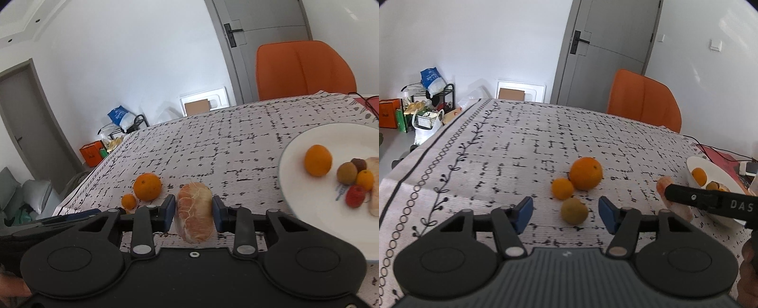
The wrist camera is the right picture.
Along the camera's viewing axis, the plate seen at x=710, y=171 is 12.1 in out.
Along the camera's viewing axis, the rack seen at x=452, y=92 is 54.8 in out.
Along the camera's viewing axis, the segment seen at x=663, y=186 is 7.0 in out.
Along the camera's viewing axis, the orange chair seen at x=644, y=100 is 30.9 in out.
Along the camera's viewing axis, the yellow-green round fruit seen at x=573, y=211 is 6.5 in out.
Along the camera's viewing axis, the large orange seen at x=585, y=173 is 7.9 in out.
